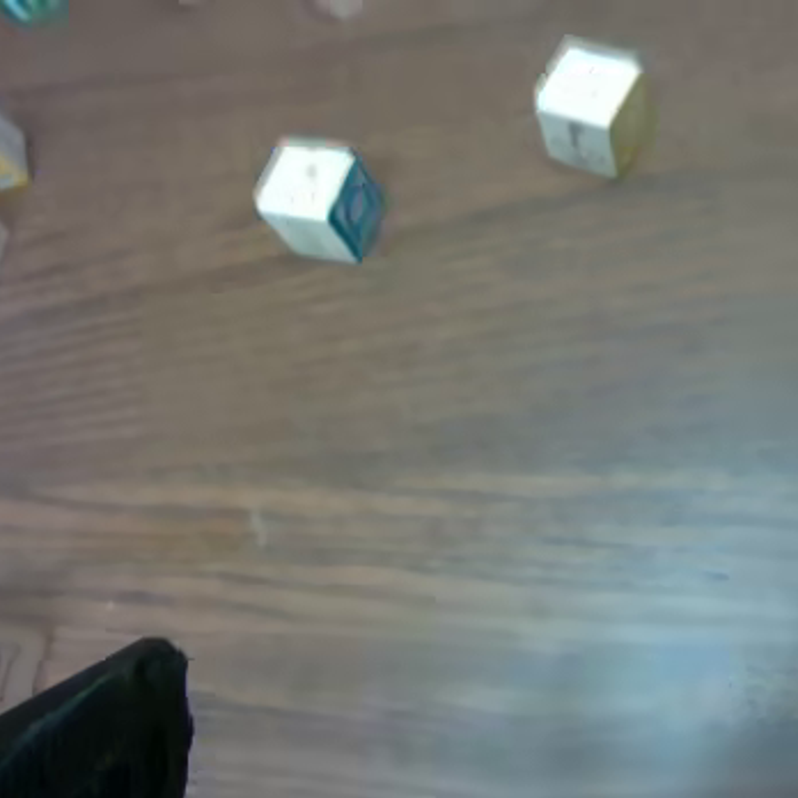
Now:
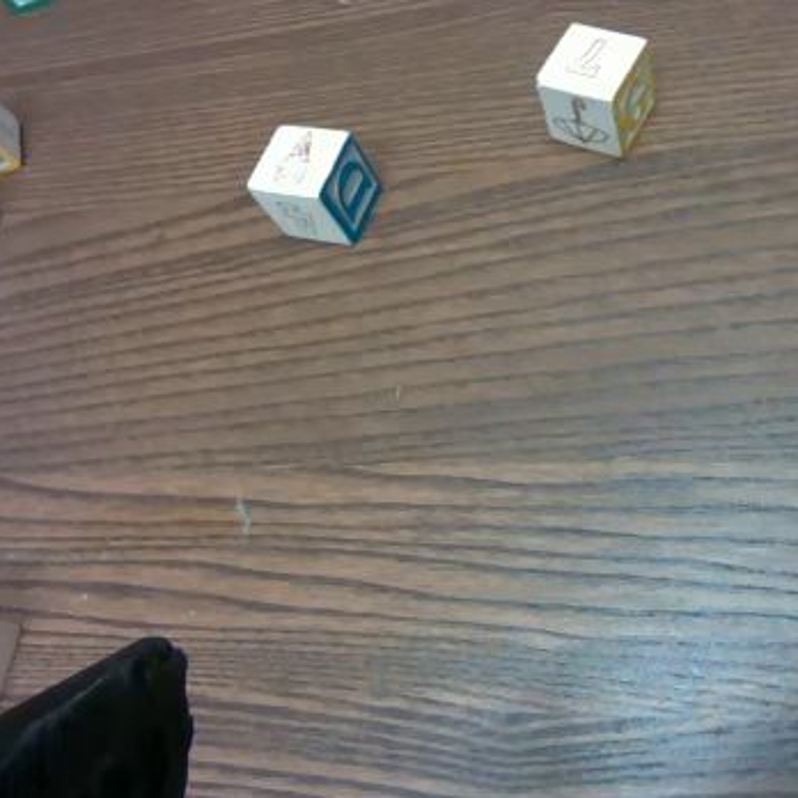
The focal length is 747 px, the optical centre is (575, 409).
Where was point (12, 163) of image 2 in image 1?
[21, 179]
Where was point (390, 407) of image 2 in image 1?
[399, 422]
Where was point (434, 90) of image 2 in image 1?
[435, 108]
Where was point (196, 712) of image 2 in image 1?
[211, 713]
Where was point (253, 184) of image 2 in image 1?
[263, 205]
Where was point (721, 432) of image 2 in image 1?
[715, 446]
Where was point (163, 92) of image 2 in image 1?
[169, 108]
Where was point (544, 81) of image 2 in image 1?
[542, 106]
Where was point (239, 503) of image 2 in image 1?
[255, 514]
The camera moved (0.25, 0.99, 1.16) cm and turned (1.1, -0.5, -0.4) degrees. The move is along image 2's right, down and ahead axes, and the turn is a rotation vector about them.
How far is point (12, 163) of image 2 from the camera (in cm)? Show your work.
In image 1: (21, 179)
Lens distortion: small
Without the rotation = (21, 179) rotated by (-1.1, 0.5, 0.4) degrees = (36, 192)
Disparity in y = 192 - 163 = 29 px
Pixels from centre = 192 - 409 = -217 px
Depth = (focal length * move down - pixels from centre * move ahead) / disparity = (747 * 0.99 - (-217) * 1.16) / 29 = (739.53 - (-251.72)) / 29 = 991.25 / 29 = 34.2 cm
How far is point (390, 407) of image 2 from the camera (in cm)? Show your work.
In image 1: (399, 422)
Lens distortion: small
Without the rotation = (399, 422) rotated by (-1.1, 0.5, 0.4) degrees = (406, 435)
Disparity in y = 435 - 407 = 28 px
Pixels from centre = 435 - 409 = 26 px
Depth = (focal length * move down - pixels from centre * move ahead) / disparity = (747 * 0.99 - 26 * 1.16) / 28 = (739.53 - 30.16) / 28 = 709.37 / 28 = 25.3 cm
